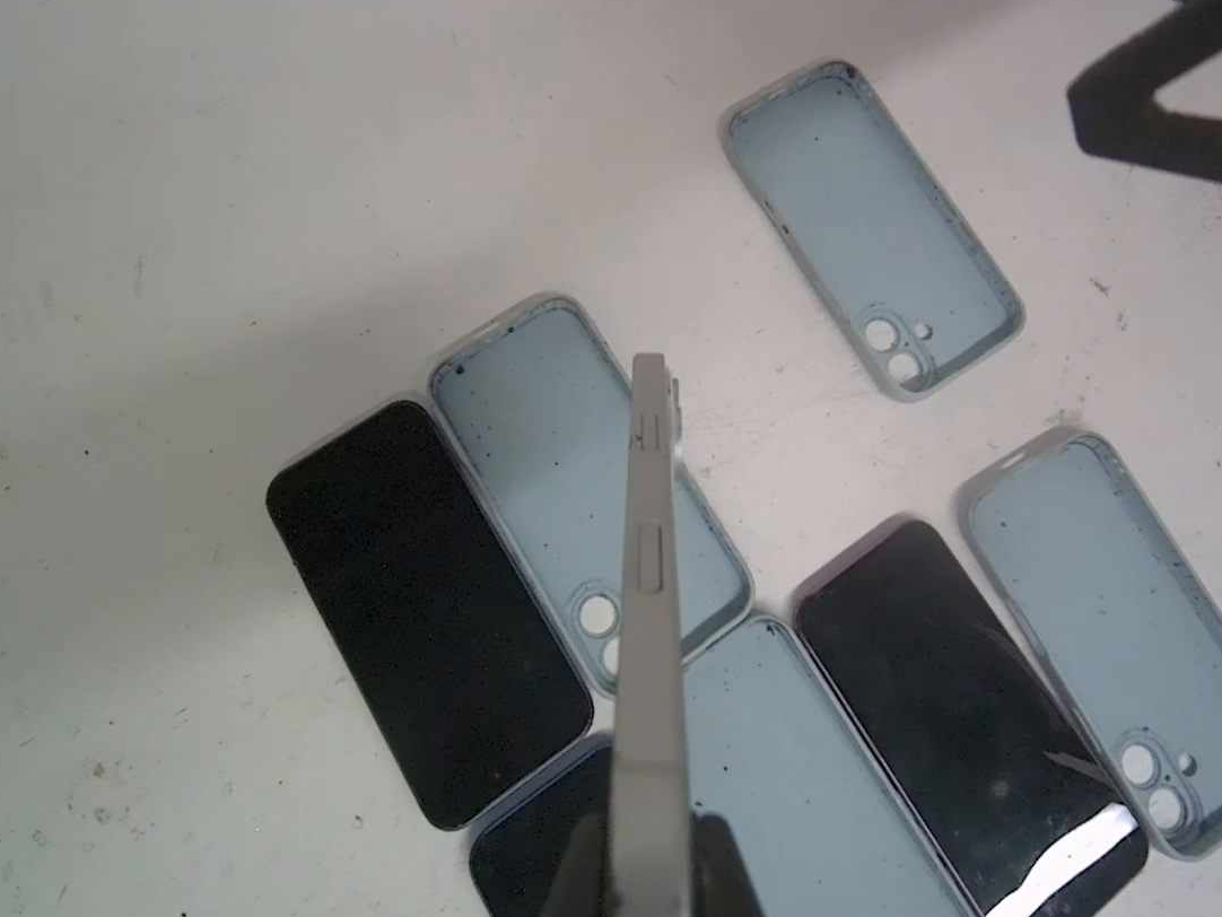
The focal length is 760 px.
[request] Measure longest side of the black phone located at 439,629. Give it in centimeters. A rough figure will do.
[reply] Roughly 15 cm
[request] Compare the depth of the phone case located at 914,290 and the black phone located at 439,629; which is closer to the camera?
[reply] The black phone
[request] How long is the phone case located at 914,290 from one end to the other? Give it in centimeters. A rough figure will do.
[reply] Roughly 15 cm
